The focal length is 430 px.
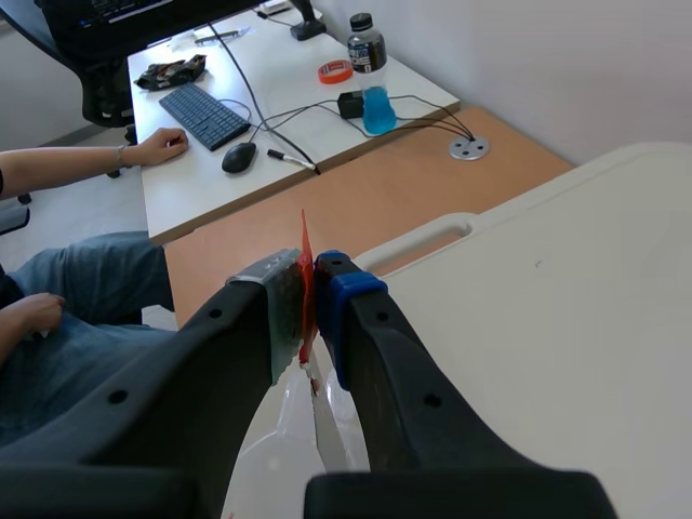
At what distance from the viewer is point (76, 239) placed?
7.190 feet

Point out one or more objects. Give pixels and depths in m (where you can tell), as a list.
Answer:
- person [65,280]: 1.000 m
- bottle [373,77]: 0.809 m
- keyboard [209,114]: 1.082 m
- clear beaker [274,436]
- thin orange handle [305,282]: 0.124 m

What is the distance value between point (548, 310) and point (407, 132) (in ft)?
2.122

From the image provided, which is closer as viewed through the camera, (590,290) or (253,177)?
(590,290)

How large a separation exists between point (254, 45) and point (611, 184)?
4.309ft

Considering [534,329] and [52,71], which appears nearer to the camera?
[534,329]

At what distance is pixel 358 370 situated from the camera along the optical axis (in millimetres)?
95

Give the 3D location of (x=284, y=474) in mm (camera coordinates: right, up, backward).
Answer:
(-33, -105, -204)

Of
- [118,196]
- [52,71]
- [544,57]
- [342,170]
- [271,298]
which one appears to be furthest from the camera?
[52,71]

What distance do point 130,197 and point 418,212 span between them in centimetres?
214.1

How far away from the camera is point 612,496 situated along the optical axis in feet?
0.731

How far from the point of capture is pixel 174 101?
1195 millimetres

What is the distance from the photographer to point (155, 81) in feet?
4.267

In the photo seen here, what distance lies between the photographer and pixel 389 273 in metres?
0.353

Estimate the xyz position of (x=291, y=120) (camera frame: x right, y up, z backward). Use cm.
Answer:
(-14.4, 32.1, -99.4)

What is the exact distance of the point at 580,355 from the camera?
0.907 feet

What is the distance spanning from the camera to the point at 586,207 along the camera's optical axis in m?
0.356

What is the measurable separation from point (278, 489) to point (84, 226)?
2500 millimetres
